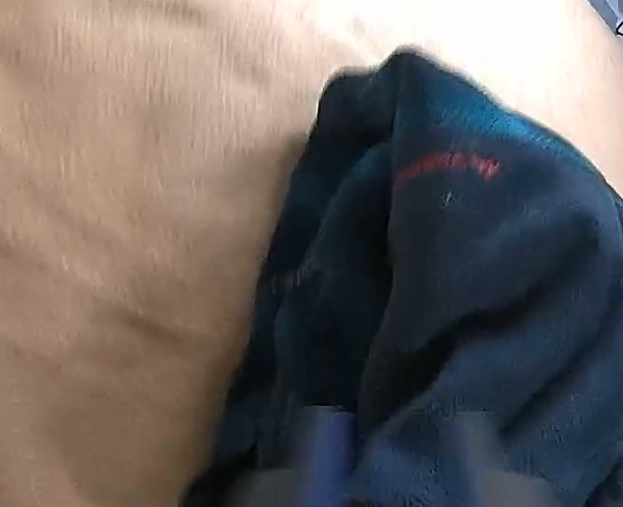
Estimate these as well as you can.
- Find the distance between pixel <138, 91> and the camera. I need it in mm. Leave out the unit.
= 213
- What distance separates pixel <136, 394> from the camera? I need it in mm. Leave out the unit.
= 181
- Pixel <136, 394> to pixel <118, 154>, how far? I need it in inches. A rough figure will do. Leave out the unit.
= 3
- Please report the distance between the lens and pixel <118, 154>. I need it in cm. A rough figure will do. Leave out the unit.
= 20
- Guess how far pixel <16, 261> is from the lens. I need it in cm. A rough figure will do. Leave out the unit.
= 17
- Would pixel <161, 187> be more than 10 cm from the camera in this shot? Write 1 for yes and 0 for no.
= 1
